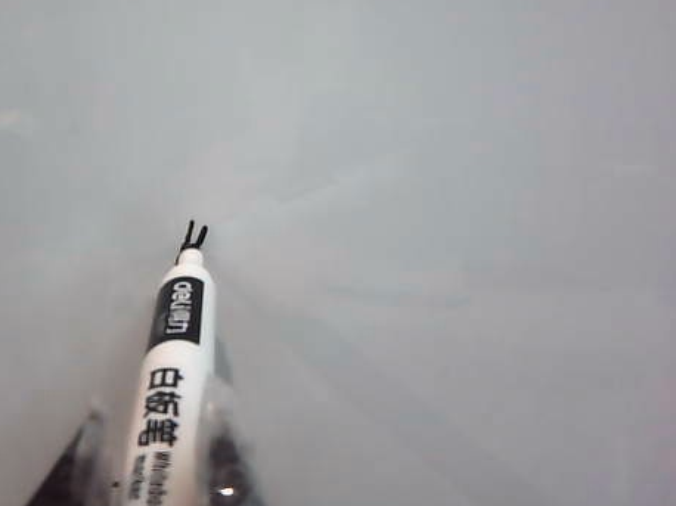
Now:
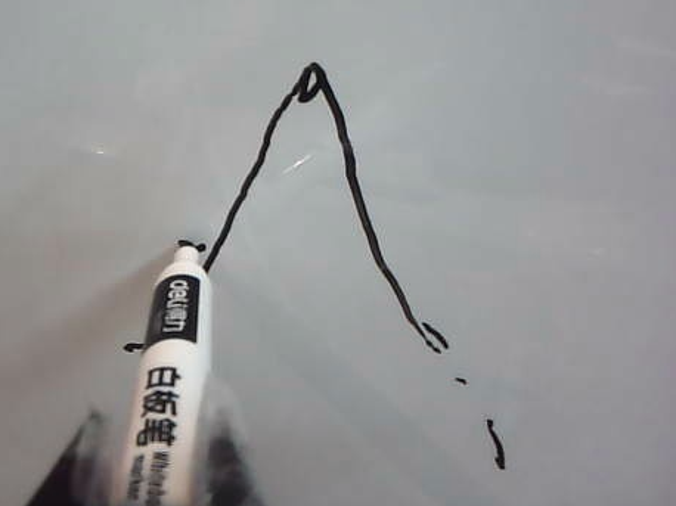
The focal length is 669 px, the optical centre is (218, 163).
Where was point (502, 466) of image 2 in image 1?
out of view
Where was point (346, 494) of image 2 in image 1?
out of view
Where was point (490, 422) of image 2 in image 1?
out of view
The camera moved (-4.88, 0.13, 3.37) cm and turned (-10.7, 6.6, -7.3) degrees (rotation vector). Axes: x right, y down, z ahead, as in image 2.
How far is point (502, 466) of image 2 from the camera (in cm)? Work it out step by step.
Same point in image 1: out of view, so can't triangulate
Depth: about 17.9 cm
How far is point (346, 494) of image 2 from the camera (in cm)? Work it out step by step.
Same point in image 1: out of view, so can't triangulate
Depth: about 20.2 cm
